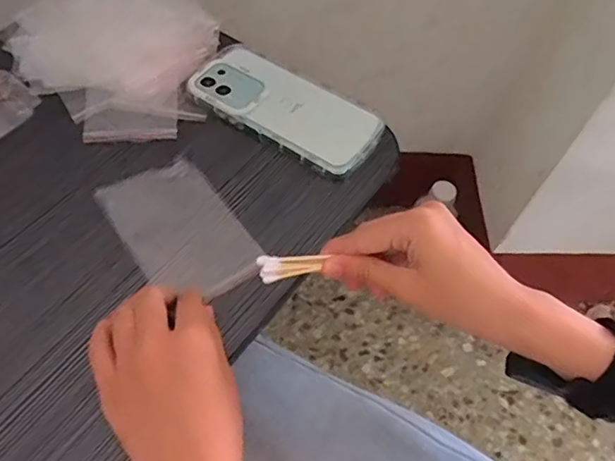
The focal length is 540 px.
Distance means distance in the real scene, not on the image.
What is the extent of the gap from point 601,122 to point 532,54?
12.5 cm

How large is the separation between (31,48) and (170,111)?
139 millimetres

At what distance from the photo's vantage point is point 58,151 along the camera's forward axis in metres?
0.45

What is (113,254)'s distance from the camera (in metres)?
0.40

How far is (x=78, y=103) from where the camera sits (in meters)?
0.46

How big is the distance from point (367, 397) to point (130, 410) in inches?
7.22

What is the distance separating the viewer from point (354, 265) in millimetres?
345

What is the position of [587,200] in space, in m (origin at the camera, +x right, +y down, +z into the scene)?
(0.361, -0.039, 0.697)

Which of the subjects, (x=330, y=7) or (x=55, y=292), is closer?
(x=55, y=292)

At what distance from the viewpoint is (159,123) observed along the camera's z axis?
0.45m

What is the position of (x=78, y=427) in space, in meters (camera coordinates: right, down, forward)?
(-0.141, 0.122, 0.333)

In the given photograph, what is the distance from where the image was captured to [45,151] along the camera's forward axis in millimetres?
444

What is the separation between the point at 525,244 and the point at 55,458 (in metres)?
0.66

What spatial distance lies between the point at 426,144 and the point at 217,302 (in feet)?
1.93

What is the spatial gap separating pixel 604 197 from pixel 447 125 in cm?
24.4

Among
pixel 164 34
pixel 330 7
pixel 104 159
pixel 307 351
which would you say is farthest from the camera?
pixel 307 351

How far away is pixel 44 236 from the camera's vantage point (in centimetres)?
40.6

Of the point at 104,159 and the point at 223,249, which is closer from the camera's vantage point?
the point at 223,249

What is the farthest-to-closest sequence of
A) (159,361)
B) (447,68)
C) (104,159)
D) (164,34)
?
(447,68) > (164,34) > (104,159) > (159,361)

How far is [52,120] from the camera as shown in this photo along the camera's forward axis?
1.495 ft

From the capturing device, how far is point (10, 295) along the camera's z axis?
1.241 ft

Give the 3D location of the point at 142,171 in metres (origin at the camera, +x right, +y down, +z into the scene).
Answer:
(-0.133, -0.047, 0.435)

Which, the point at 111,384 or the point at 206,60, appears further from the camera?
the point at 206,60
